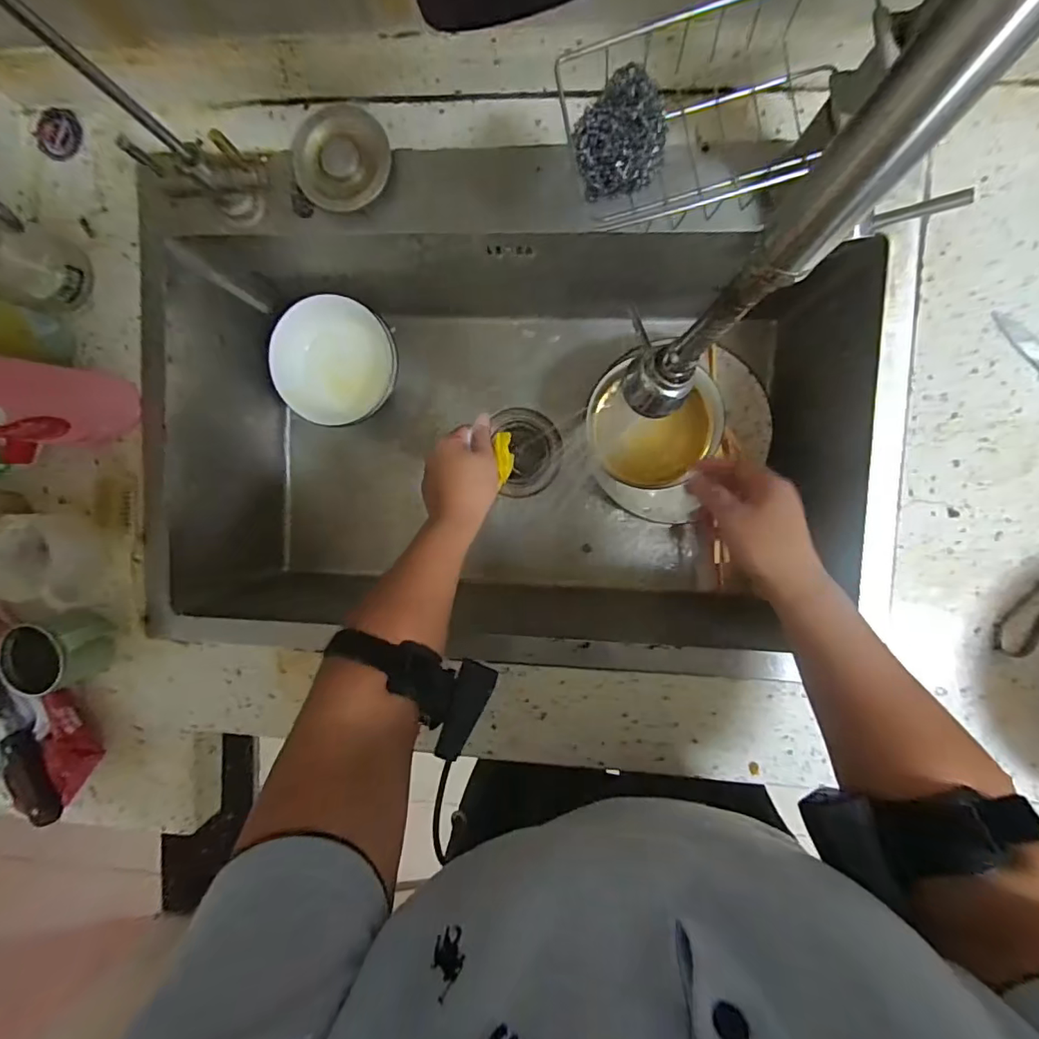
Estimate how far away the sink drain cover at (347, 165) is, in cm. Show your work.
Endpoints: (341, 103), (341, 214)
True size ≈ 9.5 cm
Apparent size = 214 - 103 = 111 px
Focal length ≈ 520 px
Distance = focal length * true size / apparent size = 520 * 9.5 / 111 = 44.5 cm
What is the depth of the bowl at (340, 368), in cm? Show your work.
Endpoints: (332, 293), (332, 427)
True size ≈ 15.1 cm
Apparent size = 427 - 293 = 134 px
Distance = focal length * true size / apparent size = 520 * 15.1 / 134 = 58.6 cm
